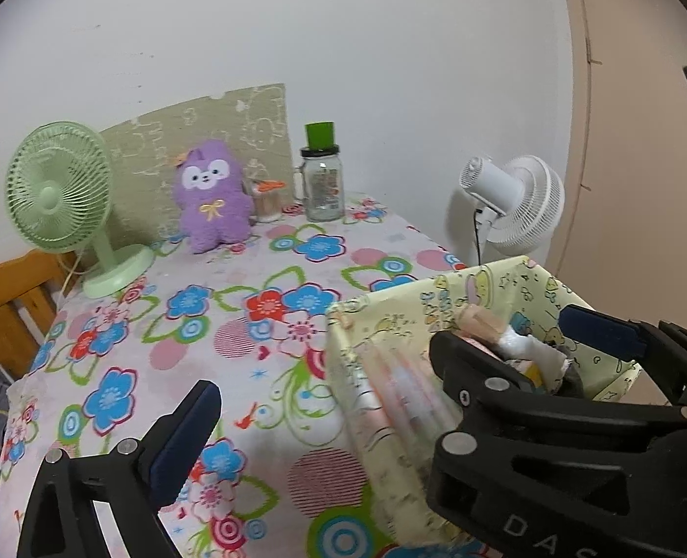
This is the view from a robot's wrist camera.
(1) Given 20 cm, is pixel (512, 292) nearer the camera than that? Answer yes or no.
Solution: No.
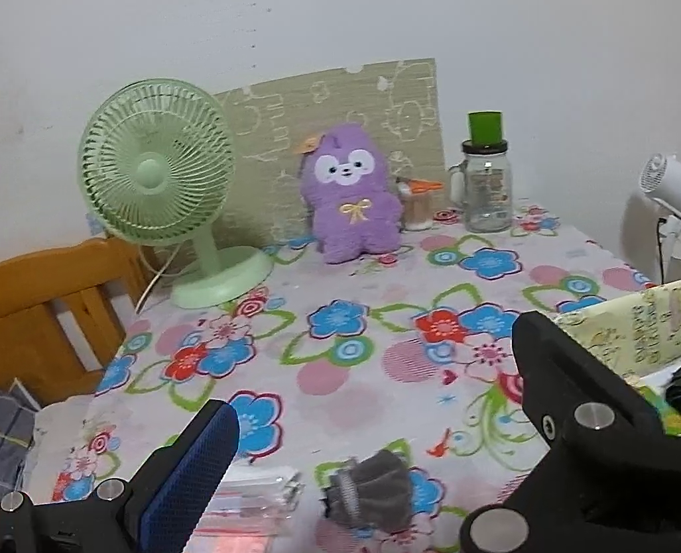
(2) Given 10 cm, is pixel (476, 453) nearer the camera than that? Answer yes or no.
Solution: No.
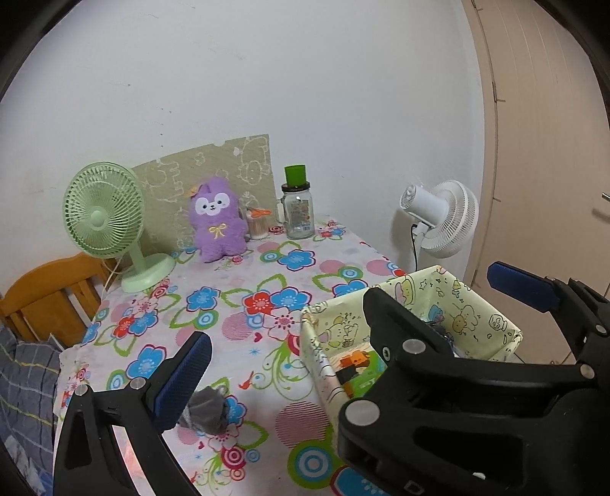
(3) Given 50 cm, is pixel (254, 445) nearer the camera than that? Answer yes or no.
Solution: Yes.
